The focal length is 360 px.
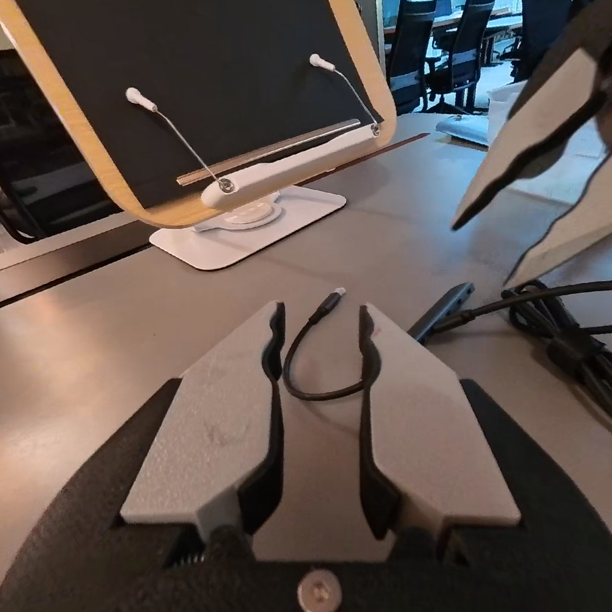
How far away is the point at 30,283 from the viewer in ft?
1.432

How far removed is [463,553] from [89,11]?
1.287 feet

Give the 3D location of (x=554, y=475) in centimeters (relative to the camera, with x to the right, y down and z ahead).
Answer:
(4.8, 3.3, 6.4)

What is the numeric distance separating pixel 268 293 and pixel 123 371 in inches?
5.35

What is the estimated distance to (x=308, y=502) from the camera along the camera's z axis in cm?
17.4

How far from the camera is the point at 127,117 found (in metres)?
0.296

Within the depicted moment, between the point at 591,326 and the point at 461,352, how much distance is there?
81mm

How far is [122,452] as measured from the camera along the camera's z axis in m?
0.073

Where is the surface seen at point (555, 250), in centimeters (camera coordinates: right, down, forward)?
(13.3, -2.7, 19.0)

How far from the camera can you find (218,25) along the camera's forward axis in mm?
347

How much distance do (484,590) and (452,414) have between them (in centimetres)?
3.8

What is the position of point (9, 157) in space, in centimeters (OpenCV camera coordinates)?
(-107.8, -52.1, 145.4)

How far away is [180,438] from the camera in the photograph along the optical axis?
0.076m

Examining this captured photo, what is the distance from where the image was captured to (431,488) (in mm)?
63

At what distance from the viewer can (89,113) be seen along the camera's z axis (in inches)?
11.20

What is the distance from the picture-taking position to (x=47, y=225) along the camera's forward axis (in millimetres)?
1602
